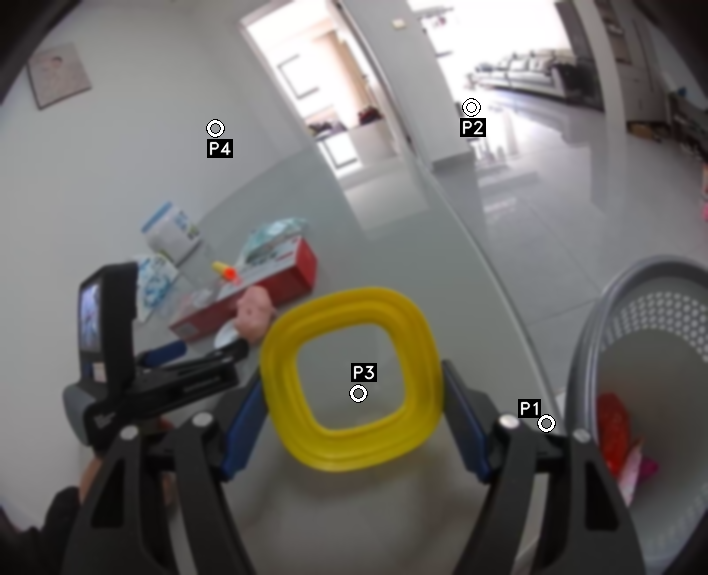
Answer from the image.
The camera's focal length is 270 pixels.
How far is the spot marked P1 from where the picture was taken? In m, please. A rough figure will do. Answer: 0.1m
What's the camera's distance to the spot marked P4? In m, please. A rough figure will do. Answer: 1.3m
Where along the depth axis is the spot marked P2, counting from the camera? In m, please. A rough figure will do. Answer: 3.2m
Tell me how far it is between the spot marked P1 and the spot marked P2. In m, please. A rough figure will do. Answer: 4.8m
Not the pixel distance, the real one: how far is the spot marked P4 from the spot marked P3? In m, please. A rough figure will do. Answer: 1.9m
